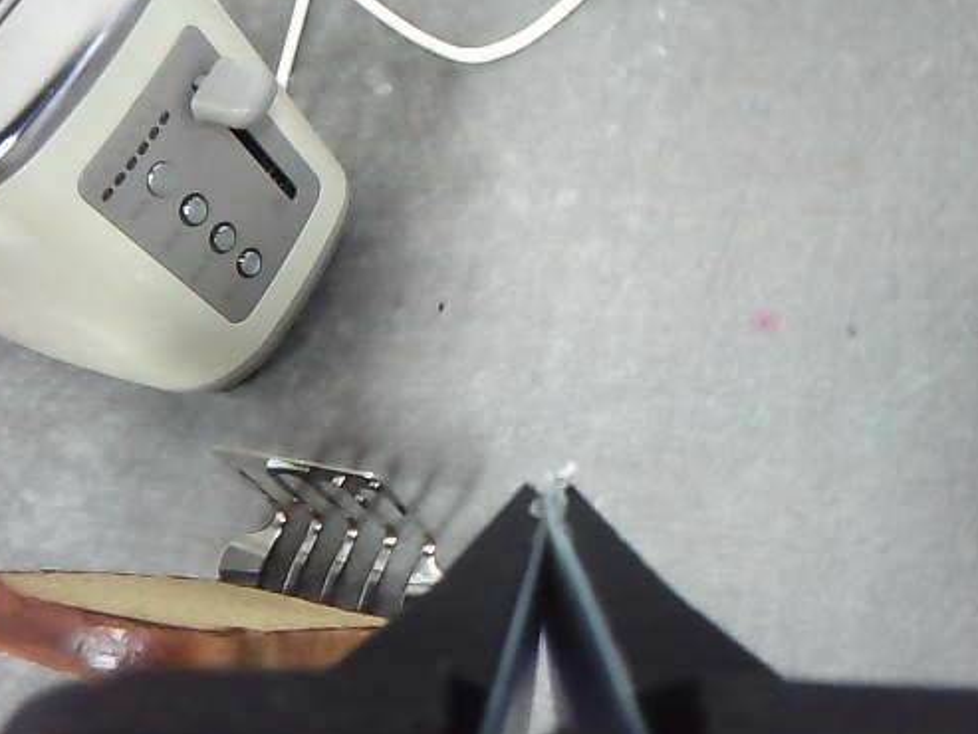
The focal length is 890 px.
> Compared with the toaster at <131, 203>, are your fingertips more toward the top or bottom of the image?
bottom
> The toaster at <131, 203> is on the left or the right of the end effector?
left
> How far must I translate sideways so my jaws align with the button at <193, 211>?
left: 15.2cm
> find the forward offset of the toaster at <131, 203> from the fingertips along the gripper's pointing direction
approximately 22.4cm
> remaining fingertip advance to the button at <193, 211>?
approximately 24.8cm
